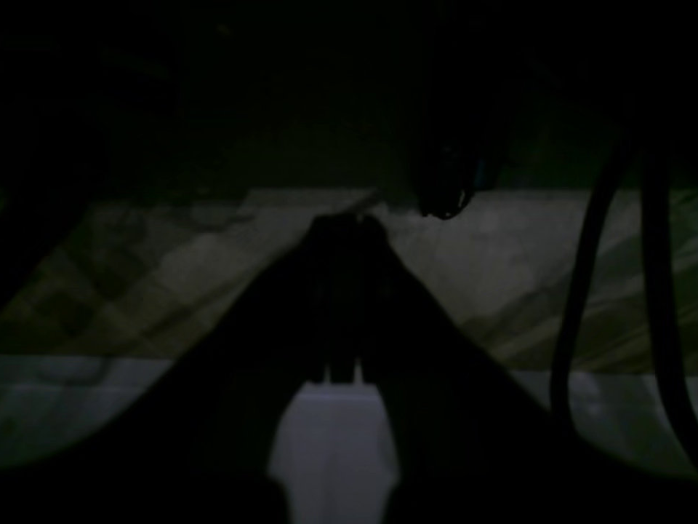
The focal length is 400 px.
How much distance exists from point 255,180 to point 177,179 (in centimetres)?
13.1

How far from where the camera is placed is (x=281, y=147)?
0.600 meters

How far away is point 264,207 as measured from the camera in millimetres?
682

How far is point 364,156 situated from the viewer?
60.5cm

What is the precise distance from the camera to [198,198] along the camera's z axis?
2.211 feet

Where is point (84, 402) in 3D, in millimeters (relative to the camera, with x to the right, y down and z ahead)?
(-707, 376, 1026)

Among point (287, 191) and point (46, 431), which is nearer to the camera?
point (287, 191)

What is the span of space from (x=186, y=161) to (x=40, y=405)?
87.5cm

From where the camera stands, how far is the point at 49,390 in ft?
3.388

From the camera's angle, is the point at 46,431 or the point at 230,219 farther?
the point at 46,431

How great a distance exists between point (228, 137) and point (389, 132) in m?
0.239

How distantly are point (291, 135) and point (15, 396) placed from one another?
1.070 m

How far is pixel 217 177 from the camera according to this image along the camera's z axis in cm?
64.3

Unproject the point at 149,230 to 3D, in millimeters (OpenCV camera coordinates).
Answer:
(-375, -60, 732)

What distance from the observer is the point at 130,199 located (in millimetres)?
682

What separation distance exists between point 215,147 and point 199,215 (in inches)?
5.93

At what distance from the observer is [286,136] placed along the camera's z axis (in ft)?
1.920

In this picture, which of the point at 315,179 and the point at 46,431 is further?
the point at 46,431

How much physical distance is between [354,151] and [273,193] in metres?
0.158

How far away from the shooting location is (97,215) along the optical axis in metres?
0.710

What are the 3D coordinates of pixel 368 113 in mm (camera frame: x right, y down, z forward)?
(27, -208, 557)
